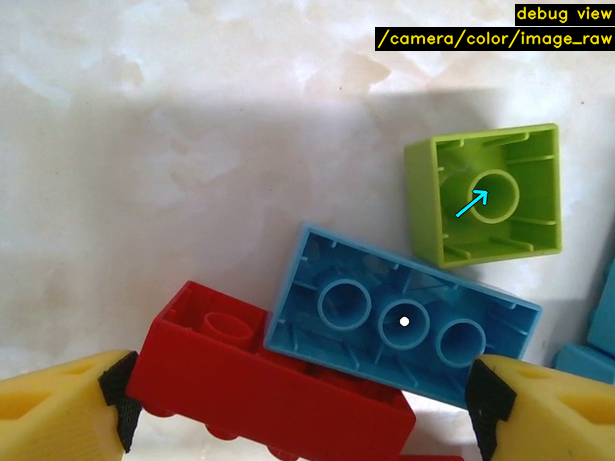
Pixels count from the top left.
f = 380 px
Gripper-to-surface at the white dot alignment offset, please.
Right: 26 mm, up: 7 mm.
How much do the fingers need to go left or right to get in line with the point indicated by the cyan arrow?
Right: 47 mm.
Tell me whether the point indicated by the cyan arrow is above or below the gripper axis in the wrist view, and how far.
Up: 39 mm.
